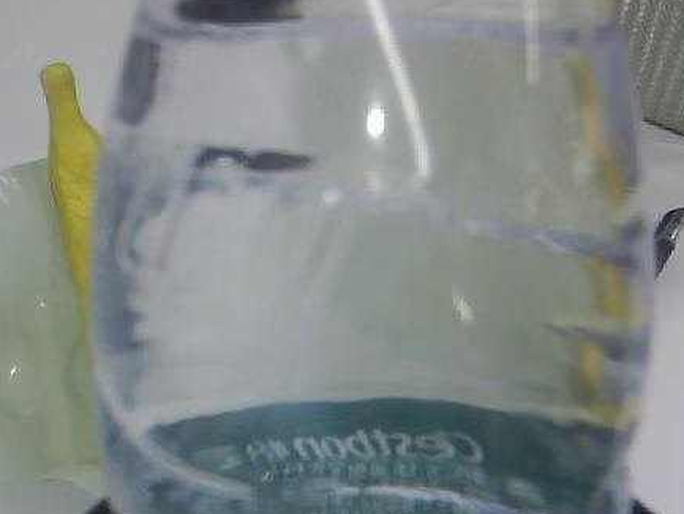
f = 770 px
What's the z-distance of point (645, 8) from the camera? About 483 millimetres.
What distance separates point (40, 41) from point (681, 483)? About 514 millimetres.
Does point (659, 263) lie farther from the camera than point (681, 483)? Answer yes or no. Yes.
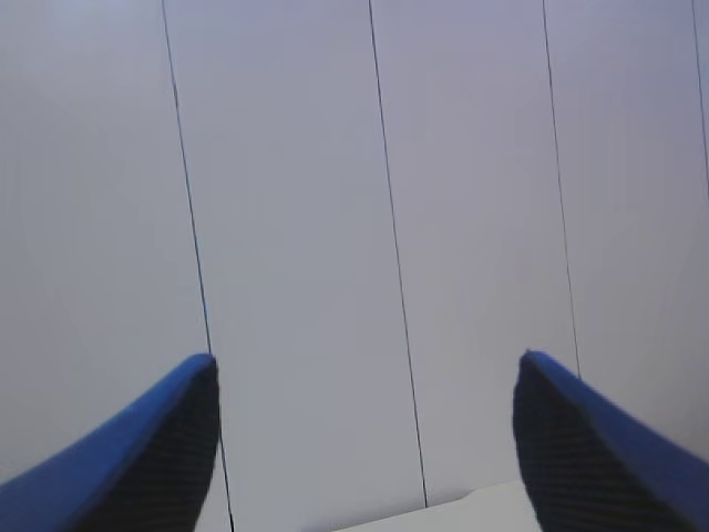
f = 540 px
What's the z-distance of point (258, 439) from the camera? About 1082 millimetres.
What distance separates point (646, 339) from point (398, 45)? About 884 millimetres.
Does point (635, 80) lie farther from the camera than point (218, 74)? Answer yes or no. Yes.
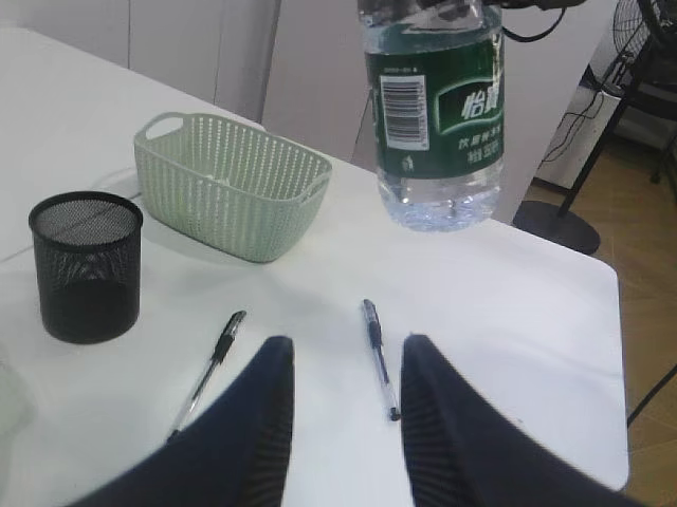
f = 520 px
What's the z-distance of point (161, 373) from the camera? About 431 millimetres.
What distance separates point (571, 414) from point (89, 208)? About 480 millimetres.
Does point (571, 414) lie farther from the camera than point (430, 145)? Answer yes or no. Yes.
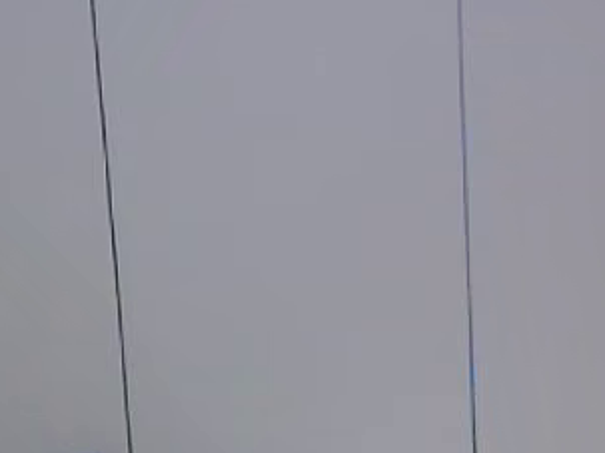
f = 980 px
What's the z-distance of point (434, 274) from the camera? About 1064 millimetres.
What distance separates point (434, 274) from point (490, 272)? About 61 millimetres.
